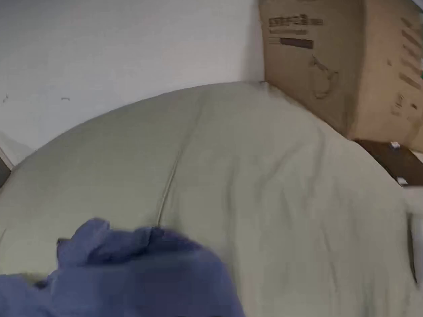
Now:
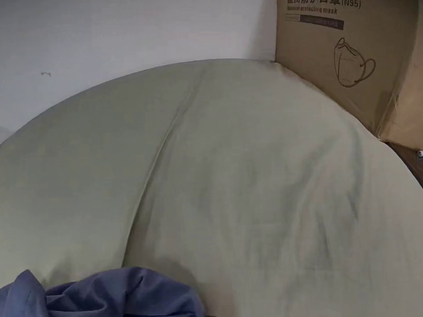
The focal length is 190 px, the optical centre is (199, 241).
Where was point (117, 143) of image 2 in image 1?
[143, 157]
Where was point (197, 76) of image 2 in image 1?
[199, 100]
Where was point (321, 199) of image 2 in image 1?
[287, 184]
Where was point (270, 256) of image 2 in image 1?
[250, 217]
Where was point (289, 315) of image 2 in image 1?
[263, 249]
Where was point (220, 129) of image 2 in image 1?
[217, 144]
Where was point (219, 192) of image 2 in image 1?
[217, 185]
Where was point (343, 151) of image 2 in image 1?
[310, 150]
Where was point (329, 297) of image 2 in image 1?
[292, 240]
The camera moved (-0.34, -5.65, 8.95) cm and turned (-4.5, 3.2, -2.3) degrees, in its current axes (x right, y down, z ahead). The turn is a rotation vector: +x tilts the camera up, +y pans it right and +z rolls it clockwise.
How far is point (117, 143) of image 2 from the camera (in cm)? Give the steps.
Same point in image 1: (143, 157)
Lens distortion: too large to triangulate
Depth ≈ 23.8 cm
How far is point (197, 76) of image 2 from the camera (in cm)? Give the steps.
Same point in image 1: (199, 100)
Lens distortion: too large to triangulate
Depth ≈ 36.9 cm
